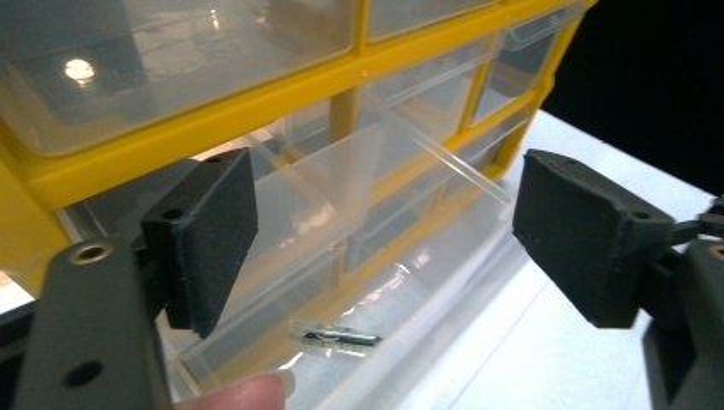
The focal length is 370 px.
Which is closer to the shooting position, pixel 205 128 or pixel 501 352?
pixel 205 128

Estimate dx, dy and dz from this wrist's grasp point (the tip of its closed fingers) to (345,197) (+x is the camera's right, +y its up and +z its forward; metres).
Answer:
(-0.013, -0.001, 0.077)

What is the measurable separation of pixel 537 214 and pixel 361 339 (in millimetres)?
221

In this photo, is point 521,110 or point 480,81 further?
point 521,110

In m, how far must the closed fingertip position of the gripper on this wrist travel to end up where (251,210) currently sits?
0.04

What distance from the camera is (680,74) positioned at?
654 millimetres

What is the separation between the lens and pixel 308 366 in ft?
0.91

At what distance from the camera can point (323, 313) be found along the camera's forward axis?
303 mm

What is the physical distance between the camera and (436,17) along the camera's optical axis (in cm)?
18.2

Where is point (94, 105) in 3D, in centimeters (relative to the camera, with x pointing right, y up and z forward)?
(-7.6, 2.9, 10.5)

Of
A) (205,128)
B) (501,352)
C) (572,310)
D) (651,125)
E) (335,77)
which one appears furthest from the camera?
(651,125)

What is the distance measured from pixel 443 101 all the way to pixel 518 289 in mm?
198

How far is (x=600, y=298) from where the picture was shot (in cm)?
8.1

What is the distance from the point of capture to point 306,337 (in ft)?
0.95

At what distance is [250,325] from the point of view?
0.28m

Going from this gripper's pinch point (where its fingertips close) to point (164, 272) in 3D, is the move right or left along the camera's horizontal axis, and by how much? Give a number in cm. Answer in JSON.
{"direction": "left", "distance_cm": 4.5}

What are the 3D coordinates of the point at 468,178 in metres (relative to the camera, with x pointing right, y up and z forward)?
(0.042, 0.010, 0.145)

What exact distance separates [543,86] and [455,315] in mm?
224

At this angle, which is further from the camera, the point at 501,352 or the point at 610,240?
the point at 501,352

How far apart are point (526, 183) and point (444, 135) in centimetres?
17.6

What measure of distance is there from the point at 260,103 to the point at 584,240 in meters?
0.11

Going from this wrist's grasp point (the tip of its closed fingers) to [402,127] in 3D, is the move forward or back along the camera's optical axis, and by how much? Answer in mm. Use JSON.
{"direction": "forward", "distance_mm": 49}

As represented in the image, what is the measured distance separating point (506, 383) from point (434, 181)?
0.20 meters

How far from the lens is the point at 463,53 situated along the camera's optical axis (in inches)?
8.10

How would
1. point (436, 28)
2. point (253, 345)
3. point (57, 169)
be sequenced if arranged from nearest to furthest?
point (57, 169) < point (436, 28) < point (253, 345)

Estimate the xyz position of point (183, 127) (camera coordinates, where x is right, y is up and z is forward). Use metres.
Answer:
(-0.057, 0.025, 0.117)

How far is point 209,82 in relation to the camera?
0.402 feet
